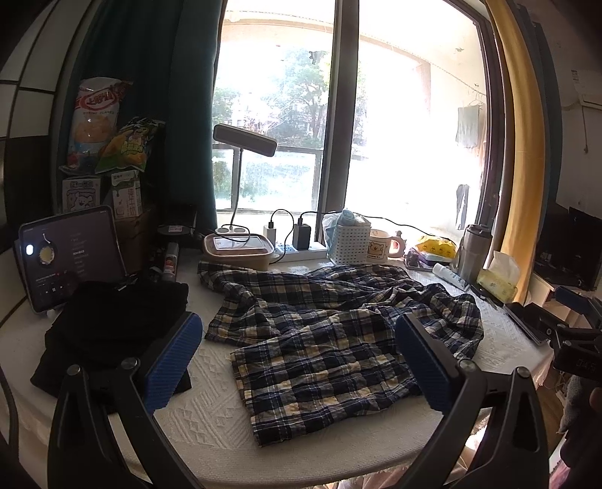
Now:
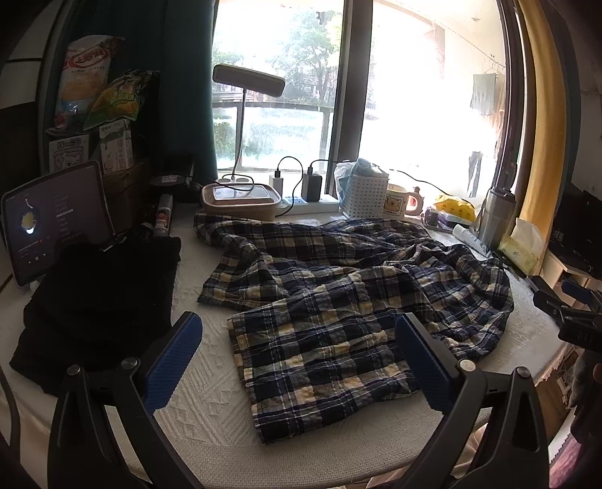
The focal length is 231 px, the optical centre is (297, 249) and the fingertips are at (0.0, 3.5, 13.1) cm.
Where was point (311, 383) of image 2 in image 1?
[297, 401]
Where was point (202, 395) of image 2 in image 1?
[211, 411]
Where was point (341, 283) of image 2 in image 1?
[322, 324]
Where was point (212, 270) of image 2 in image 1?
[215, 312]
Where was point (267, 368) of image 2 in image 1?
[263, 390]
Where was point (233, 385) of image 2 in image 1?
[235, 404]
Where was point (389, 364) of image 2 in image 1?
[362, 388]
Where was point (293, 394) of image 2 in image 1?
[282, 408]
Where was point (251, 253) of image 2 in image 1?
[248, 299]
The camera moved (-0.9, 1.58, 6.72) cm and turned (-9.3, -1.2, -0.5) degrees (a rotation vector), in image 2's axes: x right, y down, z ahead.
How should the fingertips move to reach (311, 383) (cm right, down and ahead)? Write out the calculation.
In image 1: (297, 401)
Lens distortion: too large to triangulate
Depth ≈ 17.6 cm
Right of the camera ≈ 1.2 cm
Down from the camera ≈ 11.7 cm
Offset = (right, down, depth) − fingertips = (1.2, 11.7, 17.6) − (0.0, 3.5, 13.1) = (1.2, 8.2, 4.5) cm
If I closed now, would that point be between the fingertips? no
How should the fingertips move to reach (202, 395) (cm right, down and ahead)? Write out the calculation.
In image 1: (211, 411)
Lens distortion: too large to triangulate
Depth ≈ 18.0 cm
Right of the camera ≈ -9.3 cm
Down from the camera ≈ 14.3 cm
Offset = (right, down, depth) − fingertips = (-9.3, 14.3, 18.0) − (0.0, 3.5, 13.1) = (-9.3, 10.8, 4.9) cm
If I closed now, would that point be between the fingertips? no
